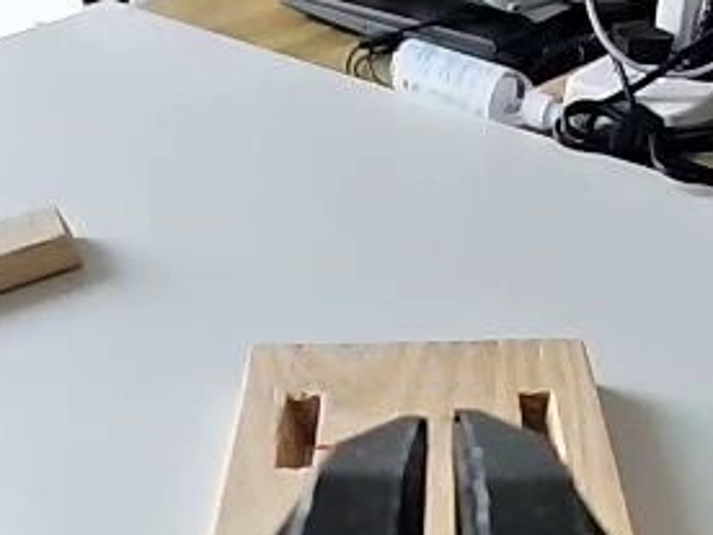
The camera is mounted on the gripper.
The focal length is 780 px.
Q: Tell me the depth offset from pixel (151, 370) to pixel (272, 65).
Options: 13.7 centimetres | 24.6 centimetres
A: 24.6 centimetres
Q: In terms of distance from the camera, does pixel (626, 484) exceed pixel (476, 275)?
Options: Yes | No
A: No
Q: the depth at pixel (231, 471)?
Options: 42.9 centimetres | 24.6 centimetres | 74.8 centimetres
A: 24.6 centimetres
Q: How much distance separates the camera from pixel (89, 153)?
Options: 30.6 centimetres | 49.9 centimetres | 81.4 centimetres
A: 49.9 centimetres
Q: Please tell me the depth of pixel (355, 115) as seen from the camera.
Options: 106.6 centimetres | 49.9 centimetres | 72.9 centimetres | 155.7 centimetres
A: 49.9 centimetres
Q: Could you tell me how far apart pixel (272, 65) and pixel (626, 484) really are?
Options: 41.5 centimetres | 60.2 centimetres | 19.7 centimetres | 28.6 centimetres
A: 41.5 centimetres
